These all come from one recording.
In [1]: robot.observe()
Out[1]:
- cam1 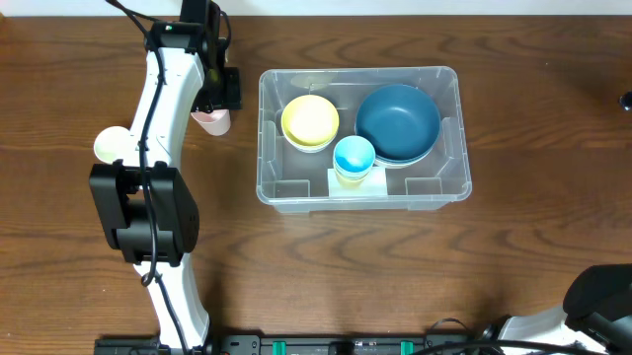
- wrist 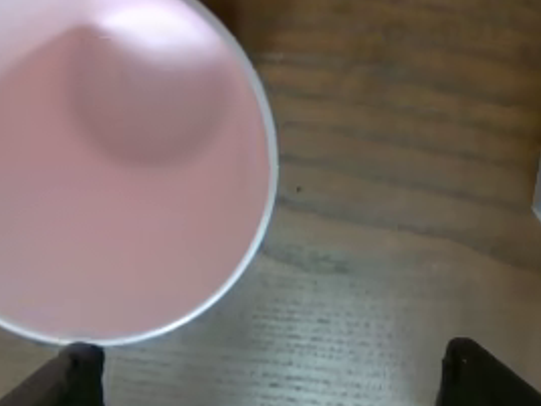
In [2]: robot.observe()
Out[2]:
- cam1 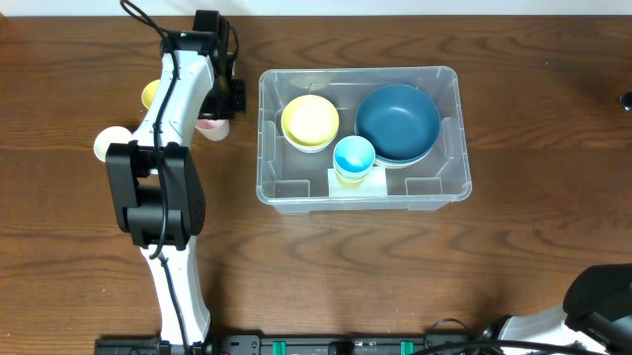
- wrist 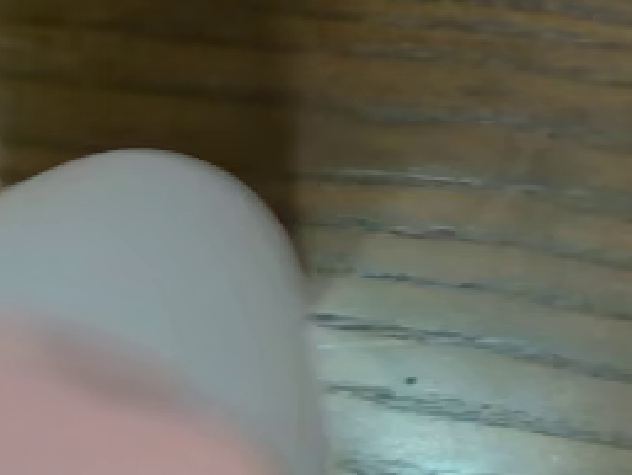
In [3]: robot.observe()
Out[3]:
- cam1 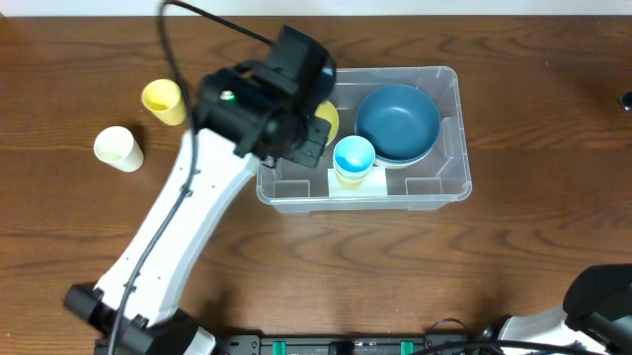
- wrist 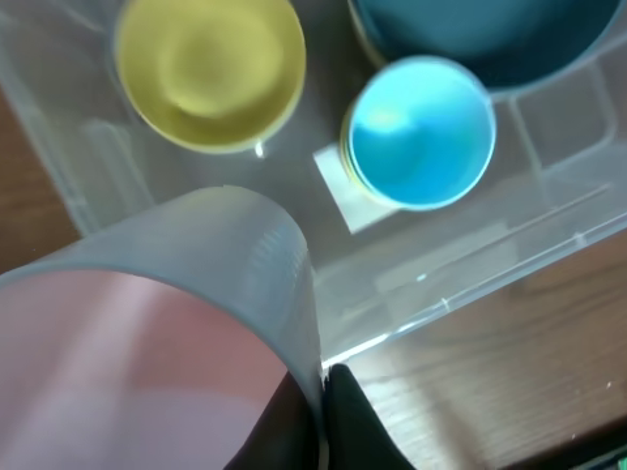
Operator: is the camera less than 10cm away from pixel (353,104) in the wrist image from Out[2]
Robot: Nope.
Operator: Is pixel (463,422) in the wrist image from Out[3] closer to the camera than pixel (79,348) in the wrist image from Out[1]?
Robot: Nope.
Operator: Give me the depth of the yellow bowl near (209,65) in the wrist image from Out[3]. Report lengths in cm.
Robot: Roughly 31.5cm.
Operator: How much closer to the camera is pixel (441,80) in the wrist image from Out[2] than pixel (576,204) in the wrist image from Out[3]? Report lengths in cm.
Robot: 21.8cm.
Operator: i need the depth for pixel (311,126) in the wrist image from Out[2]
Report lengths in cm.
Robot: Roughly 14.8cm.
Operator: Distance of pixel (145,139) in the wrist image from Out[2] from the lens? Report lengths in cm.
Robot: Roughly 14.9cm.
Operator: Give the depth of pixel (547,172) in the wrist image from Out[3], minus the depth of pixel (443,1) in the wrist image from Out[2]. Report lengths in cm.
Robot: 21.7cm.
